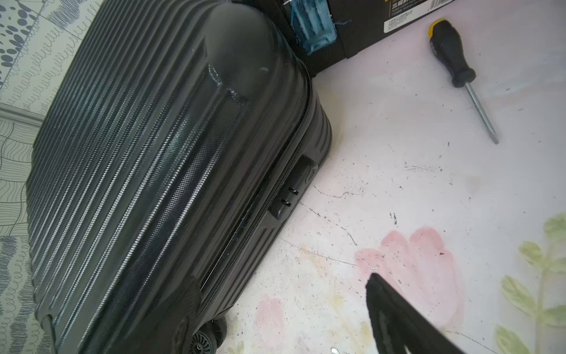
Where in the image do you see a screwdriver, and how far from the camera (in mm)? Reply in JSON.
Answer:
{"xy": [453, 55], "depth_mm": 235}

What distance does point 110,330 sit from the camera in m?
0.158

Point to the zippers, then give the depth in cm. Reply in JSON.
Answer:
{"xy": [245, 239], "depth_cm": 21.7}

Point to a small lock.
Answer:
[287, 196]

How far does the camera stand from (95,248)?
0.543 ft

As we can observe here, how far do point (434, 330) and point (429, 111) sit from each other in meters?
0.263

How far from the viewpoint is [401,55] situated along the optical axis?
0.283 metres

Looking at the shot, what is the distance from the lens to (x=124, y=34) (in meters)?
0.223

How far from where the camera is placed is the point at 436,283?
0.219m

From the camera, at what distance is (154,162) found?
0.494ft

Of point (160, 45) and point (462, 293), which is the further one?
point (462, 293)

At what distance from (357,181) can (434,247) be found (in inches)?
4.34

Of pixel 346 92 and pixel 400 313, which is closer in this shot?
pixel 400 313

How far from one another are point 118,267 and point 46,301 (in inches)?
4.35

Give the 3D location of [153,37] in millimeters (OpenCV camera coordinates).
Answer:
(-121, -122, 189)

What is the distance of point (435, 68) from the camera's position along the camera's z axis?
0.850 feet

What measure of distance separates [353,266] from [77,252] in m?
0.295

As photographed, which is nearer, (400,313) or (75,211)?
(400,313)

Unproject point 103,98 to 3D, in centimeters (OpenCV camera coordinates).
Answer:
(-19.3, -7.6, 21.6)

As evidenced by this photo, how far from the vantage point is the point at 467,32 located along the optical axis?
24.8 cm
